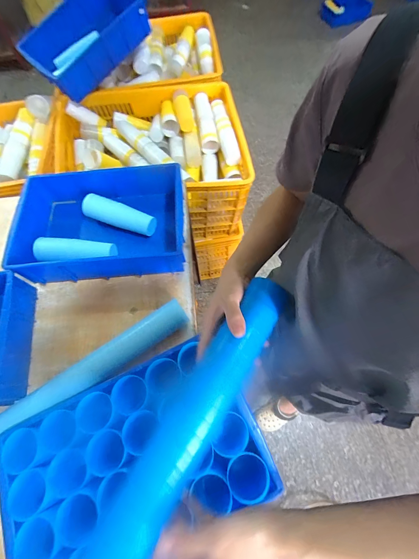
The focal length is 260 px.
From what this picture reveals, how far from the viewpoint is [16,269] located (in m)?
0.57

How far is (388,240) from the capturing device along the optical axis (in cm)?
20.5

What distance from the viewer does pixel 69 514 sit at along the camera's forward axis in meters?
0.39

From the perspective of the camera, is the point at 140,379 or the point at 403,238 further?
the point at 140,379

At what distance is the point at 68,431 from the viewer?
0.44 metres

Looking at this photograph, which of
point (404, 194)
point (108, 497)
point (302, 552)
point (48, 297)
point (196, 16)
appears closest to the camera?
point (404, 194)

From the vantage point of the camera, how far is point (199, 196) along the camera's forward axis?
0.88 meters

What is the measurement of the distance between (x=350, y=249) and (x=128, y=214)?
57.7cm

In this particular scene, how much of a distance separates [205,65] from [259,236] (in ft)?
3.13

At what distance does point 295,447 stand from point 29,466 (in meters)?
1.07

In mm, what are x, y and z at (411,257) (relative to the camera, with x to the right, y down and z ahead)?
(152, -17, 194)

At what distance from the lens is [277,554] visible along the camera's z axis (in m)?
0.23

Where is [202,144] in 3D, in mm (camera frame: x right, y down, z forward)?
(-26, -475, 907)

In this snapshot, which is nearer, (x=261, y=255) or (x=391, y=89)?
(x=391, y=89)

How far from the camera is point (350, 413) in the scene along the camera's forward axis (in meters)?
0.44

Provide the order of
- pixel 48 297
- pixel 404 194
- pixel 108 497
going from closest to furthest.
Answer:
pixel 404 194 < pixel 108 497 < pixel 48 297

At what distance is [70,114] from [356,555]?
123.7 centimetres

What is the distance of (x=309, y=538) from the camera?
243 mm

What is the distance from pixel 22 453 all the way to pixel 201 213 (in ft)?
2.72

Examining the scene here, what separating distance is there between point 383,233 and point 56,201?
776mm

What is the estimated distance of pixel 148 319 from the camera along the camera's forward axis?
1.841 feet

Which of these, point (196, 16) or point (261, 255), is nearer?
point (261, 255)

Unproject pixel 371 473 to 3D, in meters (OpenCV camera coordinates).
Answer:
(0.665, 0.796, 1.059)
